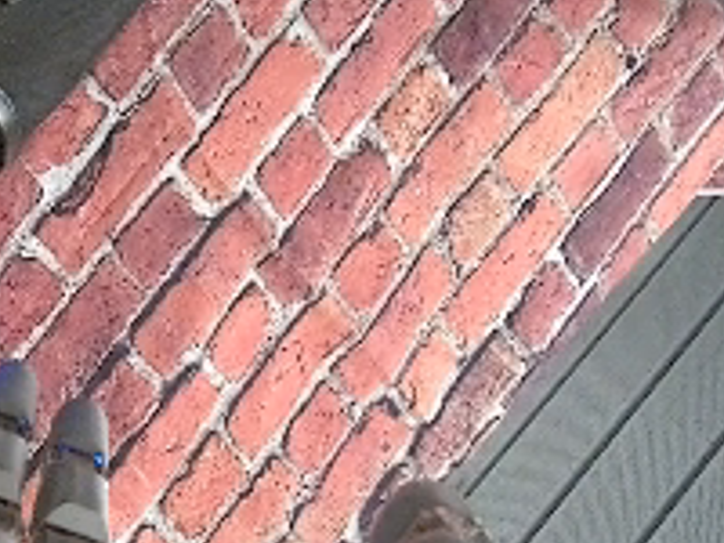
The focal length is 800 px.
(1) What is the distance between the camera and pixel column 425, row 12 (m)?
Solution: around 0.97 m
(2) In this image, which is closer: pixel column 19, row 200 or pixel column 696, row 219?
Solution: pixel column 19, row 200
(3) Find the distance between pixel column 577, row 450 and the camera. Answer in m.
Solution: around 2.02 m
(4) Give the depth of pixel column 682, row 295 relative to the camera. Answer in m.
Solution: around 2.27 m
